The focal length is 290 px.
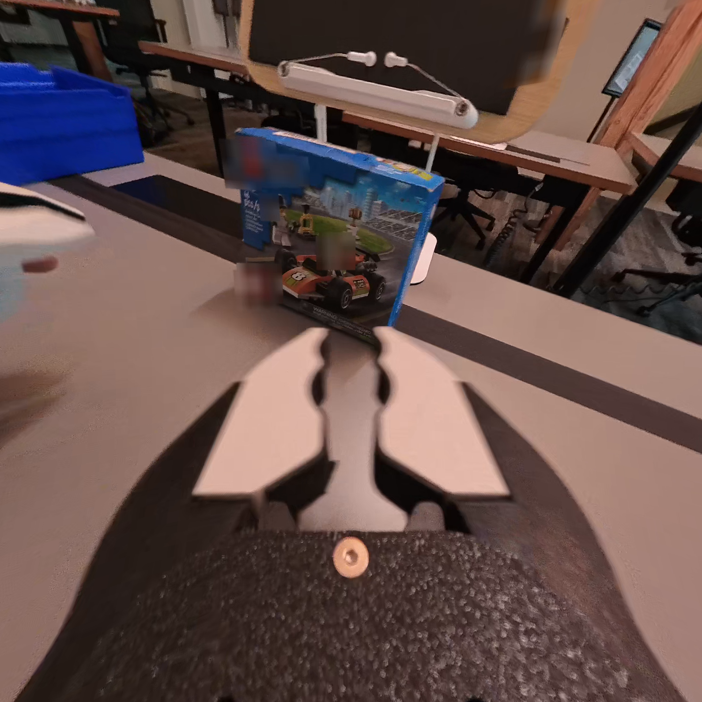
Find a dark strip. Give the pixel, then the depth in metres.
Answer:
(531,364), 0.301 metres

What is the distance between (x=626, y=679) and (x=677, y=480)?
299 mm

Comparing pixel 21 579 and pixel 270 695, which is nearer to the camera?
pixel 270 695

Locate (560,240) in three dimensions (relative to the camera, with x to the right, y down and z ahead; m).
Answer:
(1.550, -0.816, 2.181)

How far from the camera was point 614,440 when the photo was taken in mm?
250

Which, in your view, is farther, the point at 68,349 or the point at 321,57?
the point at 321,57

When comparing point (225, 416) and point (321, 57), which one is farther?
point (321, 57)

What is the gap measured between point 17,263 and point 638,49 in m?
2.88

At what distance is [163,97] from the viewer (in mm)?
3963

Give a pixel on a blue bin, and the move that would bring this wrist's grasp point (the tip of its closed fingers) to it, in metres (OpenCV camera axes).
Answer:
[66, 121], offset (-0.408, -0.320, 0.278)

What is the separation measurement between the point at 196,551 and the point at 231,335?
24.3cm

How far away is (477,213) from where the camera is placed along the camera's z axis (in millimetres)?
2143

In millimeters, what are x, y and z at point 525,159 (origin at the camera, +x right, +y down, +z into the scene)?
(680, -747, 1147)

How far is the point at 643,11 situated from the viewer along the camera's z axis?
273.3cm

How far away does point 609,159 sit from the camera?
1.33 meters

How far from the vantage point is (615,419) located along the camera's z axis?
266 mm

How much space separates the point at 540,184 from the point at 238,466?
5.076ft

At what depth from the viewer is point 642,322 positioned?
168.4 cm

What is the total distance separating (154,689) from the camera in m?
0.04
